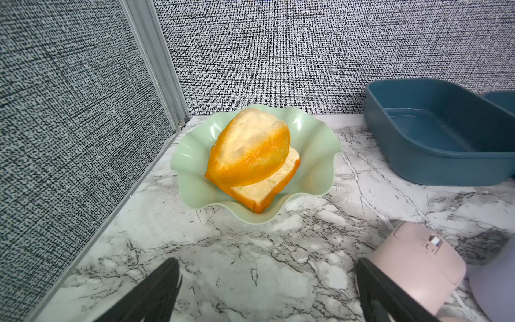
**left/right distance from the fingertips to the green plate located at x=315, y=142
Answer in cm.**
Right by 7.9 centimetres.

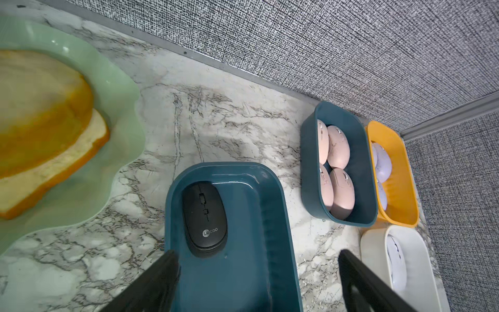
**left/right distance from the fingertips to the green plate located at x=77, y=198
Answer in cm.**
Left by 19.4 centimetres.

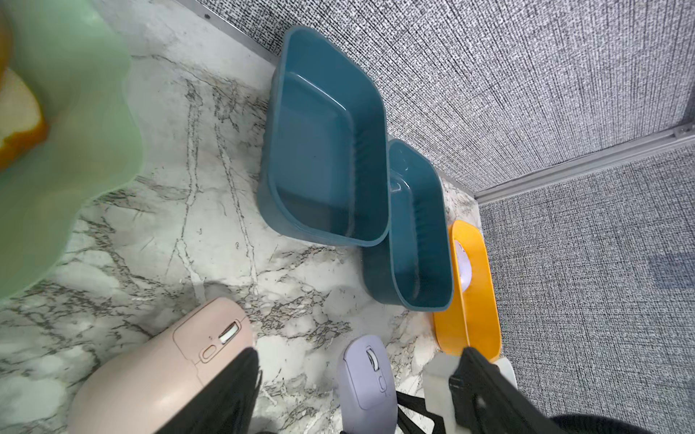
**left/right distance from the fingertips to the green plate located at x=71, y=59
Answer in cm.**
Left by 18.2 centimetres.

